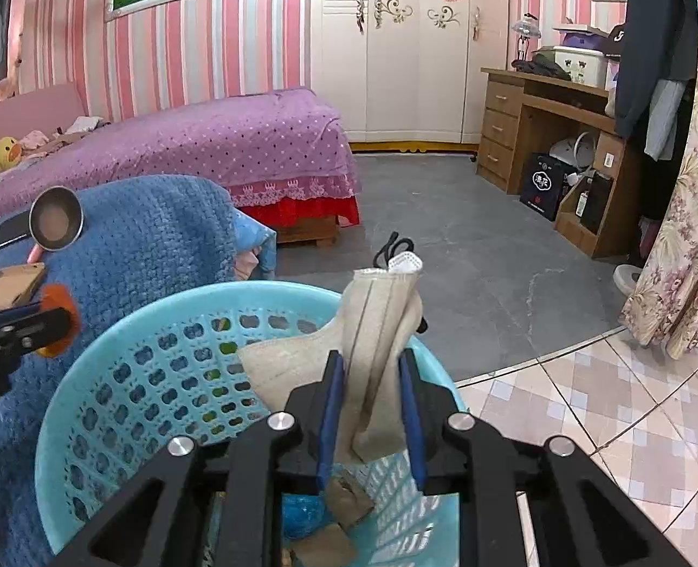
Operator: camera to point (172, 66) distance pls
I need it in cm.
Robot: 214.4 cm
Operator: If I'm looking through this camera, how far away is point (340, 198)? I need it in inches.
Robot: 41.1 in
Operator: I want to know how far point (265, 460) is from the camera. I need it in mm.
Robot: 64 mm
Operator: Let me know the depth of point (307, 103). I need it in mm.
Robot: 1249 mm
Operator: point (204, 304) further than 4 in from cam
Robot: yes
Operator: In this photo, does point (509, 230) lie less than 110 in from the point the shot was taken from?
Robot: yes
